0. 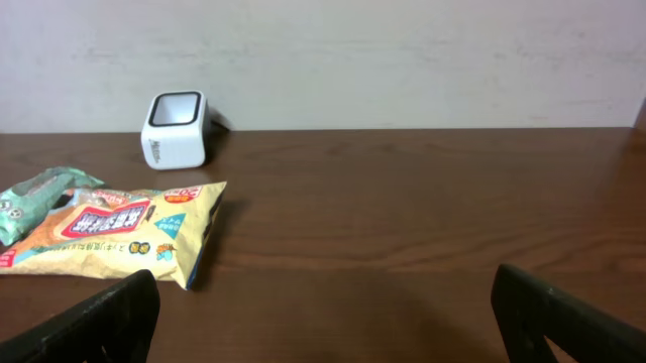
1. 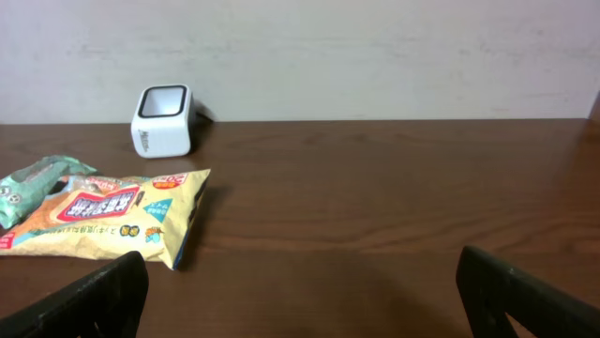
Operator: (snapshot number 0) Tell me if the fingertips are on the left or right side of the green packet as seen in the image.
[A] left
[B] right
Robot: [B]
